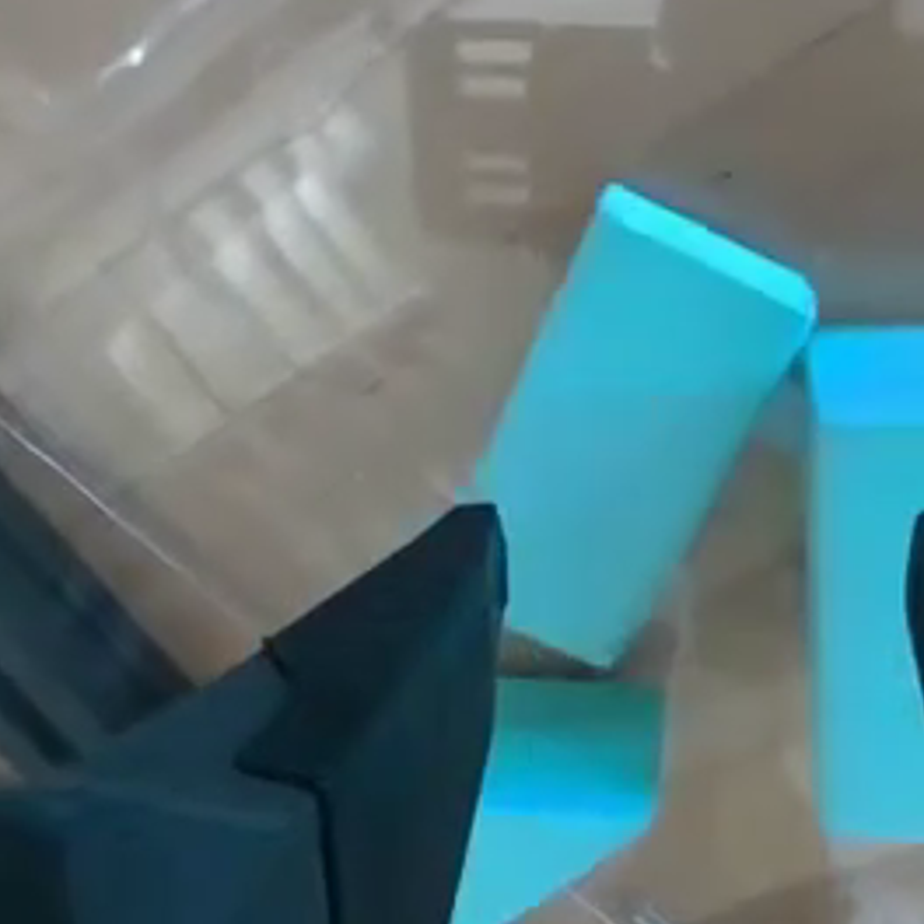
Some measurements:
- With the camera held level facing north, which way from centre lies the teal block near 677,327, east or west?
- East.
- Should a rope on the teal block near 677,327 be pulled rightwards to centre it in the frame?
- No.
